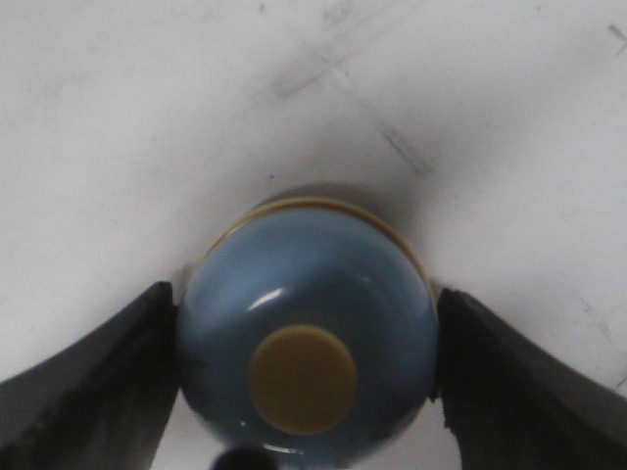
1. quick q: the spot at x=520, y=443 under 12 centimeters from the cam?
Yep
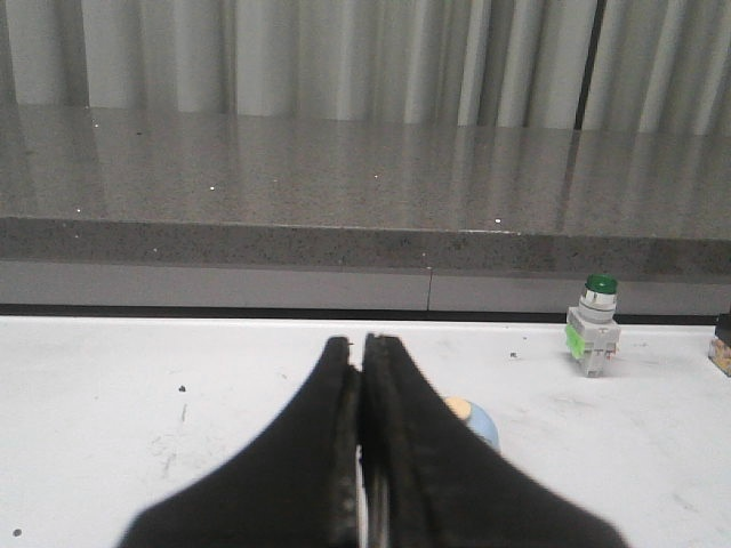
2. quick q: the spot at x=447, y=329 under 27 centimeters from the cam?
Nope
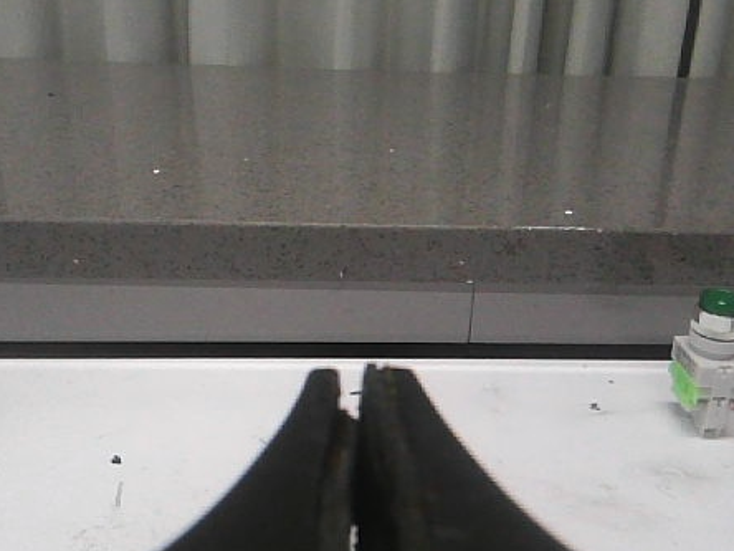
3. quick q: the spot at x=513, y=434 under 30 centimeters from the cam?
Nope
